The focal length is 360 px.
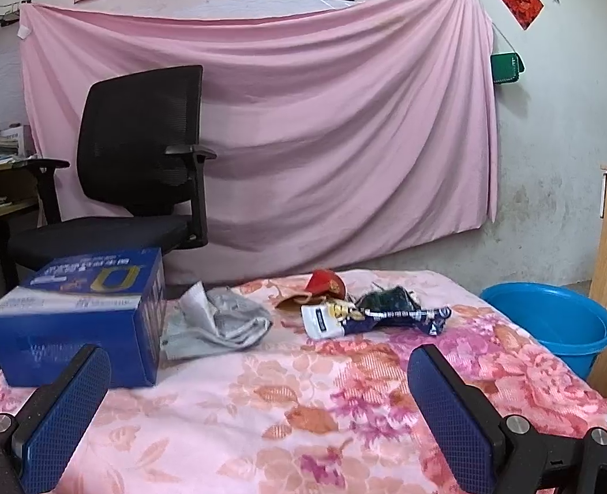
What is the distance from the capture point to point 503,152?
4.674 feet

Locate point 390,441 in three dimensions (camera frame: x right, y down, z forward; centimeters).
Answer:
(5.8, 12.1, 19.4)

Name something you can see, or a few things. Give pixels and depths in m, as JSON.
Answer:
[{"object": "crumpled grey cloth", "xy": [218, 322], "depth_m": 0.309}, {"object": "red scrap", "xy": [325, 283], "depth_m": 0.409}, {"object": "dark green wrapper", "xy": [389, 299], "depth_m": 0.343}, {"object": "blue basin", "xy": [553, 325], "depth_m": 0.560}, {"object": "blue carton", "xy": [79, 319], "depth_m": 0.221}, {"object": "black office chair", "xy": [137, 179], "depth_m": 1.004}]

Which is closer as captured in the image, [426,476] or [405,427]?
[426,476]

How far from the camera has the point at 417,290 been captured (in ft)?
1.669

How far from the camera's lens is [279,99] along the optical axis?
116.9 cm

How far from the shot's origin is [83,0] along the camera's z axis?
93.6cm

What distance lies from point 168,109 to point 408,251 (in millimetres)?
1066

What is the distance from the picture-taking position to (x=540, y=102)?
140.3 cm

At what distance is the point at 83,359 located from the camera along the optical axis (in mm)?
83

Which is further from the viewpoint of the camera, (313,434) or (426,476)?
(313,434)

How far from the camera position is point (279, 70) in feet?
3.679

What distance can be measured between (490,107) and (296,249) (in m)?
1.026

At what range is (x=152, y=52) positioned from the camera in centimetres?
100.0

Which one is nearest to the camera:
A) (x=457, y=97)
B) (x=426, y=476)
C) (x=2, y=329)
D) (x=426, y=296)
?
(x=426, y=476)

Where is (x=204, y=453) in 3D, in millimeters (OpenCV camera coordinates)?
(-54, 120, 175)

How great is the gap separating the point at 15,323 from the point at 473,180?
151.3 centimetres

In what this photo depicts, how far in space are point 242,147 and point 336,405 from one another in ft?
3.444
